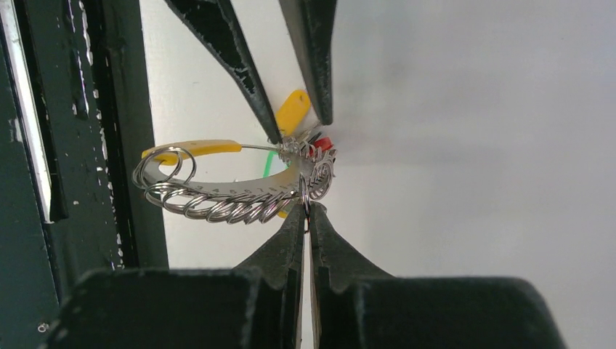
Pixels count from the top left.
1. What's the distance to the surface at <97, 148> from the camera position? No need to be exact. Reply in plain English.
The distance from the camera to the surface at <97, 148> is 11 inches.
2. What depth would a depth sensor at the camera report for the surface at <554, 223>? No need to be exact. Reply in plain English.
From the lens, the surface at <554, 223> is about 15 inches away.
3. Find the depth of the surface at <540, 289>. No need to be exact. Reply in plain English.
In camera coordinates, the surface at <540, 289> has a depth of 16 inches.
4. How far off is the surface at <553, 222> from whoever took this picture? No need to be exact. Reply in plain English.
The distance between the lens and the surface at <553, 222> is 15 inches.
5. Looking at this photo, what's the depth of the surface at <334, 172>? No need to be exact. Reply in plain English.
Seen from the camera, the surface at <334, 172> lies at a depth of 12 inches.
